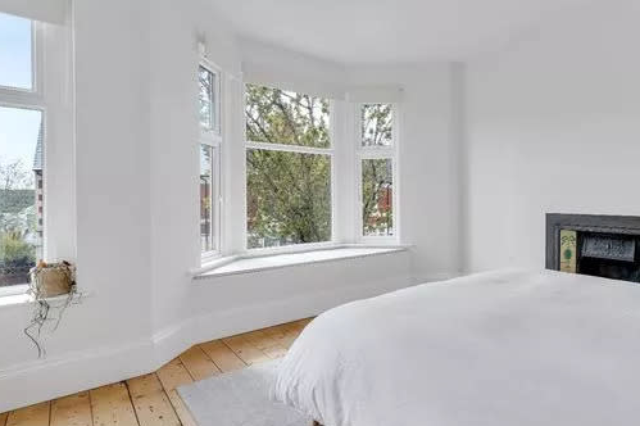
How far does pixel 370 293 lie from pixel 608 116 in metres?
2.65

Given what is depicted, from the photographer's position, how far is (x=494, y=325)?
4.99 feet

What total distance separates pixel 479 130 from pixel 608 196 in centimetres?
154

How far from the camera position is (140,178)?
278 centimetres

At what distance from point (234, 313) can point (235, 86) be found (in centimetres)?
202

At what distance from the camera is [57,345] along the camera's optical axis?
2.61m

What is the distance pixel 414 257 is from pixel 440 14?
2.46 meters

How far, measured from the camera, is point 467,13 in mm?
3350

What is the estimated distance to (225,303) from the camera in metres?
3.51

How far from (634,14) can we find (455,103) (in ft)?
6.12

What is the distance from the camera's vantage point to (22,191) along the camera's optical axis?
8.79 feet

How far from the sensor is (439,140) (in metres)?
4.52

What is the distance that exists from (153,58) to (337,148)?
2.33m

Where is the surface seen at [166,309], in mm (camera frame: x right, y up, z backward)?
(-965, -620, -3037)

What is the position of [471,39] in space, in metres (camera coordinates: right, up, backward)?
(1.45, 1.65, -3.88)

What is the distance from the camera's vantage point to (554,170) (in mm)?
3503

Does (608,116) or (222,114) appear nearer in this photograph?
(608,116)

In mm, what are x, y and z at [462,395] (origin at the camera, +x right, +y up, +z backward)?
(388, -489, -1146)

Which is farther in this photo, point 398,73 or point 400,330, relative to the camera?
point 398,73

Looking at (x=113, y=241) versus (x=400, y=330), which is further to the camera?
(x=113, y=241)

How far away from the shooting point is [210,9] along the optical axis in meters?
3.55

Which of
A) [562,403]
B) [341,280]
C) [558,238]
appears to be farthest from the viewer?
[341,280]

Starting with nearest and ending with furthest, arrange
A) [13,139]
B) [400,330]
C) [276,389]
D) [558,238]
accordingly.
[400,330] < [276,389] < [13,139] < [558,238]
